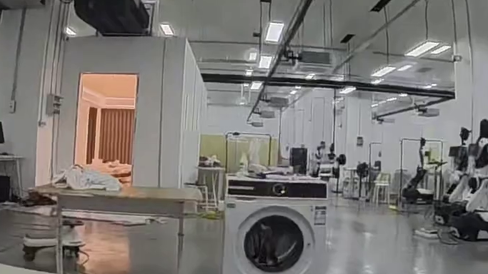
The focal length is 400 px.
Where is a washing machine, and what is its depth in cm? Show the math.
Pixel: (274, 217)
Edge pixels: (224, 232), (325, 236)
Apparent span = √((325 - 224)² + (236 - 232)²) = 101 px
Real span ≈ 59.4 cm
Depth = focal length × real span / apparent span = 400 × 59.4 / 101 = 235.2 cm
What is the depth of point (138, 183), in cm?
727.5
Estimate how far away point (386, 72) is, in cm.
900.1
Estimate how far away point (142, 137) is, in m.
7.303
